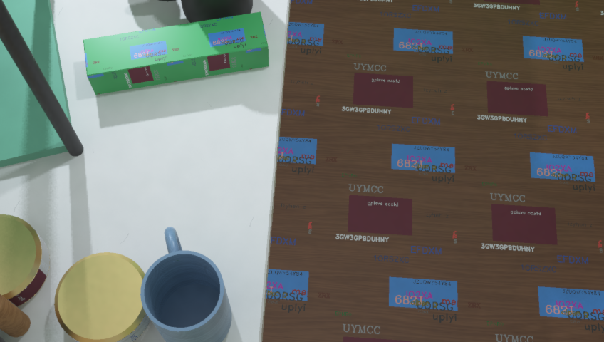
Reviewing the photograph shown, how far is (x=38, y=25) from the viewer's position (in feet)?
2.752

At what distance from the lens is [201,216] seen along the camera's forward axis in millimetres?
767

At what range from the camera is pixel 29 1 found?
85.1 centimetres

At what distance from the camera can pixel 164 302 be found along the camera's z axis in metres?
0.726

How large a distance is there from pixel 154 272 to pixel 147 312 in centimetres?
3.7

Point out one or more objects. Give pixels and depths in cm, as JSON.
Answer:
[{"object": "mug", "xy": [186, 296], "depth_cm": 73.1}, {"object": "can", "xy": [102, 299], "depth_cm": 69.7}]

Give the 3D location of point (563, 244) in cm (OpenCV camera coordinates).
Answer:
(52.3, 14.7, 156.5)

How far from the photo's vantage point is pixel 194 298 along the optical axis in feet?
2.394

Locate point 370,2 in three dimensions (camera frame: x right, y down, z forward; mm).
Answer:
(158, -386, 1797)

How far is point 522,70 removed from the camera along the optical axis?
5.670 ft

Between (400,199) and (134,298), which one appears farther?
(400,199)

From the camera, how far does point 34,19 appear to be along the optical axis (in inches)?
33.14

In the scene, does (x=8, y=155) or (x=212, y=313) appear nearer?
(x=212, y=313)

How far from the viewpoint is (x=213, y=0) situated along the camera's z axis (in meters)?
0.801

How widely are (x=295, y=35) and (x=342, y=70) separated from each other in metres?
0.140

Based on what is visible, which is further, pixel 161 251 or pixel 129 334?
pixel 161 251

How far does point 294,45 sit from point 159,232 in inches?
41.39

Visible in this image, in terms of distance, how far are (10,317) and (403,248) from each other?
0.994 metres
